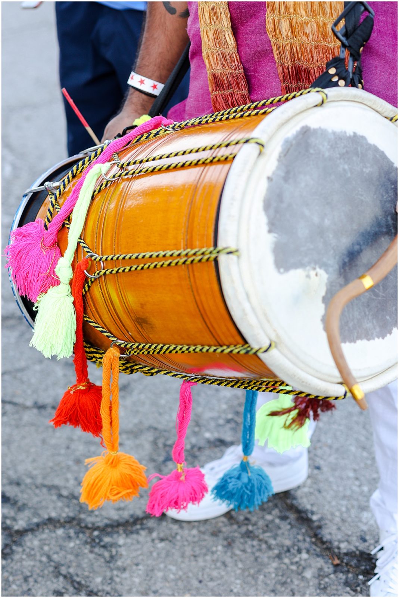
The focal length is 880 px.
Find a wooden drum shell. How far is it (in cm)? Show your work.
Location: (165, 229)
Edge pixels: (161, 136), (170, 369)
Span in pixels = sqrt((170 - 161)^2 + (369 - 136)^2) = 233 px
Real span ≈ 29.8 cm
Depth = focal length * real span / span in pixels = 880 * 29.8 / 233 = 112.5 cm
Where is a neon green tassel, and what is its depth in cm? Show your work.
Location: (61, 297)
Edge pixels: (47, 356), (95, 164)
Span in pixels = sqrt((95 - 47)^2 + (356 - 164)^2) = 198 px
Real span ≈ 27.3 cm
Depth = focal length * real span / span in pixels = 880 * 27.3 / 198 = 121.3 cm
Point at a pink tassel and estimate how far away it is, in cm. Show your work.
Location: (43, 243)
Edge pixels: (14, 283), (158, 116)
Span in pixels = sqrt((158 - 14)^2 + (283 - 116)^2) = 221 px
Real span ≈ 31.4 cm
Depth = focal length * real span / span in pixels = 880 * 31.4 / 221 = 125.0 cm
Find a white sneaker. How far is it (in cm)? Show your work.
Location: (233, 456)
Edge pixels: (165, 512), (306, 453)
Span in pixels = sqrt((306 - 165)^2 + (512 - 453)^2) = 153 px
Real span ≈ 29.2 cm
Depth = focal length * real span / span in pixels = 880 * 29.2 / 153 = 167.9 cm
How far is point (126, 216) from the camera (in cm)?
115.6
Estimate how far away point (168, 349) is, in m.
1.155
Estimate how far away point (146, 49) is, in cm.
153.6
